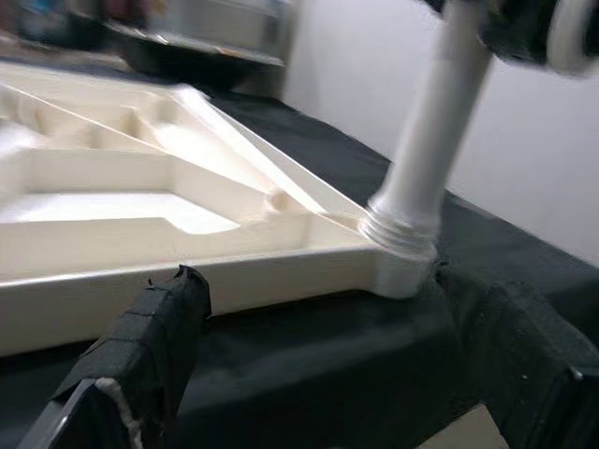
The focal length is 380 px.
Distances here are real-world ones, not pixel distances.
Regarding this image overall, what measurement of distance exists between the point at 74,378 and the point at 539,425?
7.7cm

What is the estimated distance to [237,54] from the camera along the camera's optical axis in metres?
0.920

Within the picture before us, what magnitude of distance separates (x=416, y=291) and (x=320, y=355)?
0.110 meters

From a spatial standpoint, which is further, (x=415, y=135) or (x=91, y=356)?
(x=415, y=135)

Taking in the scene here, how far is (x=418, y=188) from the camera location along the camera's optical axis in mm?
258

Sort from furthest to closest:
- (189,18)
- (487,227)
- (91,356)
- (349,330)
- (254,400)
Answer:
(189,18)
(487,227)
(349,330)
(254,400)
(91,356)

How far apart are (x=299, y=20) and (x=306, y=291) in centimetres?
80.7

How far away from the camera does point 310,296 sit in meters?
0.250

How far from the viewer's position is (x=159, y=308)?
77 mm

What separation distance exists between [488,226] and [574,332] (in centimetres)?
50.3

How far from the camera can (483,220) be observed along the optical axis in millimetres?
547

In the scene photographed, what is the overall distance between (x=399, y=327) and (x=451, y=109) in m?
0.142

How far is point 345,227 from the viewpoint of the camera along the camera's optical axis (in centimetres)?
28.0

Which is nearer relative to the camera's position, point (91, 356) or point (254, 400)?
point (91, 356)

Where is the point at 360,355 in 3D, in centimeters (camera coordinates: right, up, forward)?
(3.2, -7.4, 21.7)

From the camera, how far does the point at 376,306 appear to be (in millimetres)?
263

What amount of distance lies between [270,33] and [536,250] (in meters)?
0.757

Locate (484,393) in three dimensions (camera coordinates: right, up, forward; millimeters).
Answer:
(39, -36, 83)

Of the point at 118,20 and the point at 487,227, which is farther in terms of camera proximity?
the point at 118,20

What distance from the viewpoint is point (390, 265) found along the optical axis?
26.6cm

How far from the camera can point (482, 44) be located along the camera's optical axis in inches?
8.72

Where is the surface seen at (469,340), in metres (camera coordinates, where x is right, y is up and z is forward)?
(0.039, -0.027, 0.090)

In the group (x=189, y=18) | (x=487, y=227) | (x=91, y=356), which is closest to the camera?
(x=91, y=356)
